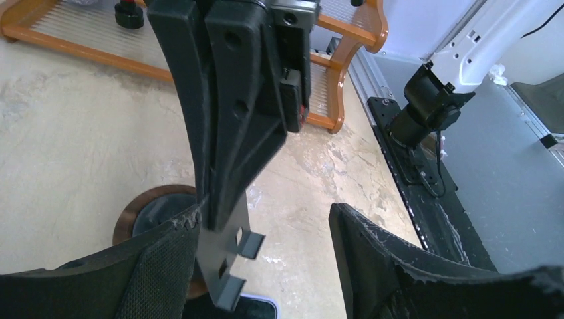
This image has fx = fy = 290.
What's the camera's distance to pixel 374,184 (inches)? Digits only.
18.0
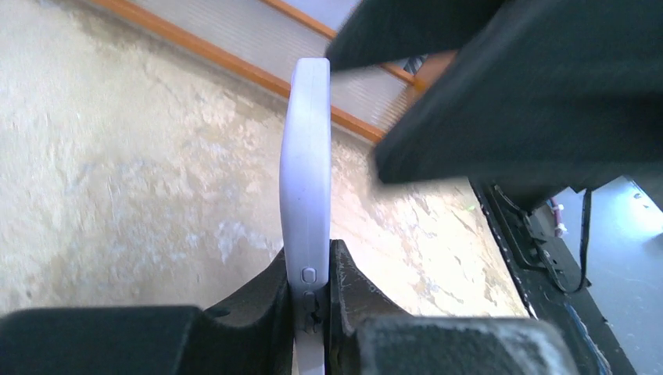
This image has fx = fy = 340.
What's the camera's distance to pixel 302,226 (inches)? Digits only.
3.2
